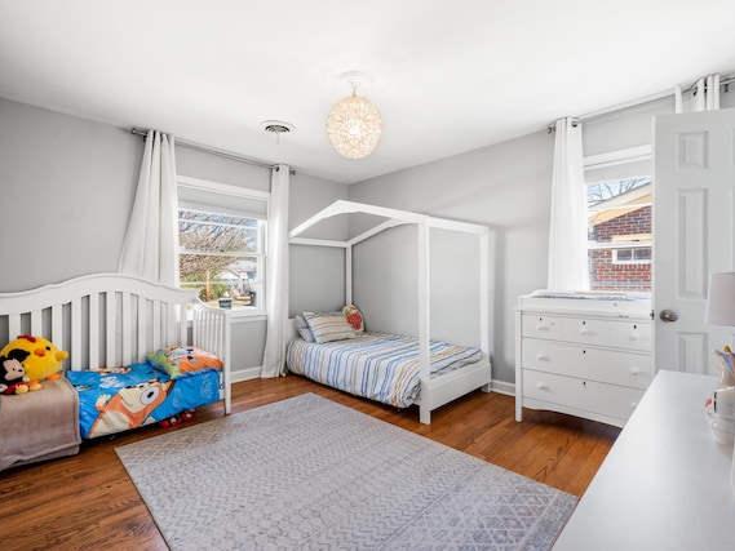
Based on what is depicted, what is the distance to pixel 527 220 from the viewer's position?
3.27 meters

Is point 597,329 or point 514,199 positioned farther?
point 514,199

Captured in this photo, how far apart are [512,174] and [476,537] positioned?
283cm

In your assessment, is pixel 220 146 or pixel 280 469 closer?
pixel 280 469

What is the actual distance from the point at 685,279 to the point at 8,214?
4.29m

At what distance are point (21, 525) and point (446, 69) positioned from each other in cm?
313

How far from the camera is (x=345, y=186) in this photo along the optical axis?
491cm

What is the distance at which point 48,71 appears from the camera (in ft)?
7.62

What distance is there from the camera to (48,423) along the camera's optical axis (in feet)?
7.04

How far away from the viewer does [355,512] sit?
1.72 m

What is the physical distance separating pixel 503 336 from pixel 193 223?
10.2ft

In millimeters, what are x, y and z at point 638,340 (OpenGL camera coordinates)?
(1657, -394, -2277)

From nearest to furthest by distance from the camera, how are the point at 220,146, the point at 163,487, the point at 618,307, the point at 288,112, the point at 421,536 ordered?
the point at 421,536
the point at 163,487
the point at 618,307
the point at 288,112
the point at 220,146

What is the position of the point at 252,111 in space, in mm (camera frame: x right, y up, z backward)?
(-870, 1242, -2847)

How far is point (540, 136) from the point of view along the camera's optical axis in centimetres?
318

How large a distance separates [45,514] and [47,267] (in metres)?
1.82

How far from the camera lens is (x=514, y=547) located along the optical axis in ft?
4.88

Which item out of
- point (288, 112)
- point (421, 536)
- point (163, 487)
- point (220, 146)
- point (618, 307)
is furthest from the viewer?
point (220, 146)

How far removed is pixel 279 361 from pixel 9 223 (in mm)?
2427

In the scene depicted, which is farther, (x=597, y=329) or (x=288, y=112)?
(x=288, y=112)

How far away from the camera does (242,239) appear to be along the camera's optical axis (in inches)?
157

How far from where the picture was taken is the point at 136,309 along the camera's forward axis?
10.2 feet

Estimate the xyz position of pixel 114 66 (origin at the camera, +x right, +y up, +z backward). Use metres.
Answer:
(-1.51, 1.25, -2.25)
